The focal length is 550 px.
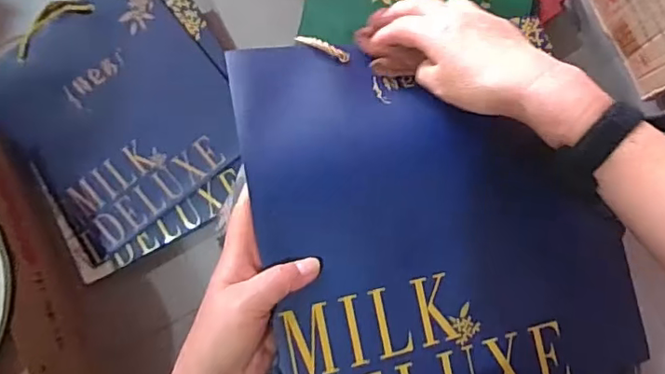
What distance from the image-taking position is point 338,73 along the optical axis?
0.460 m

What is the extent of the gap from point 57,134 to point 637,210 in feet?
2.559

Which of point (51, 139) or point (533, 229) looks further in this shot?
point (51, 139)

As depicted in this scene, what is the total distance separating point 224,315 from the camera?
381mm

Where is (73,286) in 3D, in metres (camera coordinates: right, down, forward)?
(-0.370, 0.144, 0.883)

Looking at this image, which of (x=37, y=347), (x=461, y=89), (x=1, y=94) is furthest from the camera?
(x=1, y=94)

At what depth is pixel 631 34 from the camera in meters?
0.700

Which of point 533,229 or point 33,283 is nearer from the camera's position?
point 533,229

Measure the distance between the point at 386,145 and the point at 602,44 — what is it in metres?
0.591

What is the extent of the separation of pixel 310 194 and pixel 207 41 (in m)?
0.512

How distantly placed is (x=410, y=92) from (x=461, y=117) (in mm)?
50

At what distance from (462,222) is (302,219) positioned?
12.2 cm

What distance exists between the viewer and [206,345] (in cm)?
37.8

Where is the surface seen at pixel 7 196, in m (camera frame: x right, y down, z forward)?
(-0.421, 0.011, 0.809)

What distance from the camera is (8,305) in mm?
697

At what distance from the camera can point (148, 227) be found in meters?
0.852

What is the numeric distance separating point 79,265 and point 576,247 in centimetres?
71.3

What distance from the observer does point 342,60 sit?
469mm

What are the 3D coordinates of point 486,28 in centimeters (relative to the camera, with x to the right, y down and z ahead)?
(11.4, -11.7, 38.9)

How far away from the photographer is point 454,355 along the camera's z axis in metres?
0.412

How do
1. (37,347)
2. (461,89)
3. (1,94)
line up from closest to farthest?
(461,89) < (37,347) < (1,94)

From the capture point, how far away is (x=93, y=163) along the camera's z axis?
84.9cm
